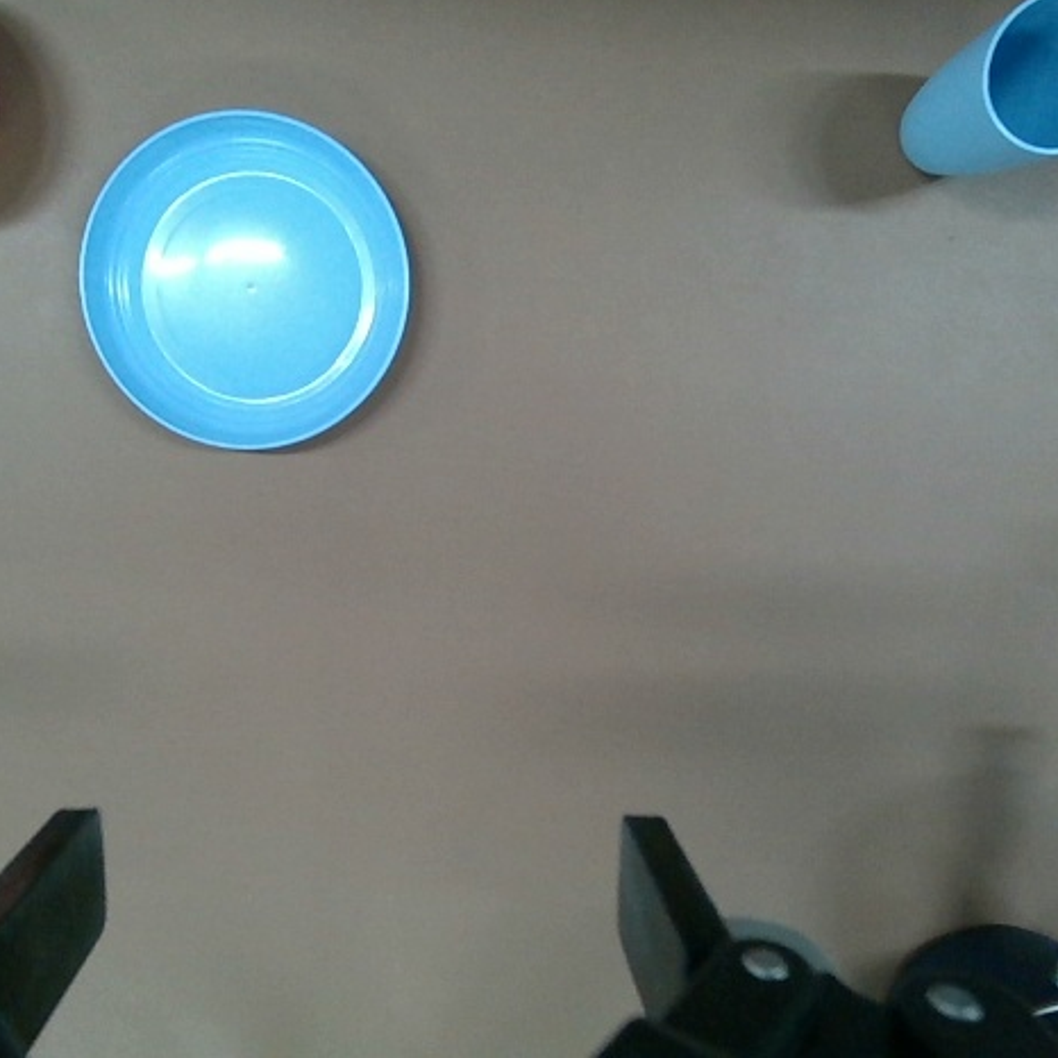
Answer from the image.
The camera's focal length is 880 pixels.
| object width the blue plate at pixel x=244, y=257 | 19.8 cm. |
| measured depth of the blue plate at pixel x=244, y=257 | 54.2 cm. |
